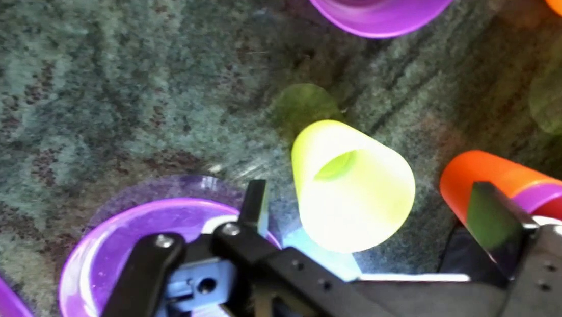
What's the distance from my viewpoint to the yellow-green cup near (352, 189)? No need to be exact. Answer: That's 30 centimeters.
What's the camera's distance to the surface at (410, 267)? No need to be exact. Answer: Its depth is about 38 centimeters.
Taking depth into account, what's the distance between the surface at (374, 27) and the yellow-green cup near (352, 189)? No need to be exact. Answer: I'd say 12 centimeters.
